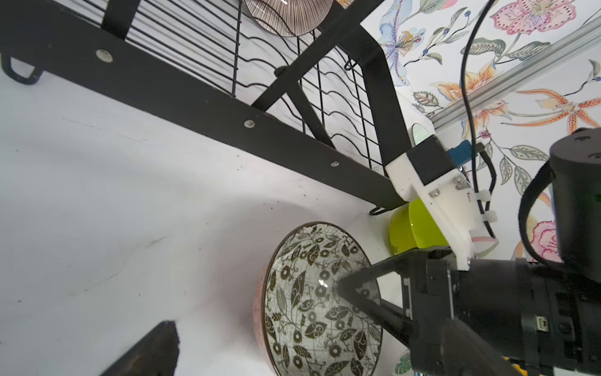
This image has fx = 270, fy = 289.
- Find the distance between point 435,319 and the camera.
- 17.8 cm
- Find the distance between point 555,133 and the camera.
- 61.0 cm
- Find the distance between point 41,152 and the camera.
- 17.5 cm
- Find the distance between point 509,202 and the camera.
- 65.1 cm
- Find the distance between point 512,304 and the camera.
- 16.1 cm
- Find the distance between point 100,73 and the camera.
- 17.6 cm
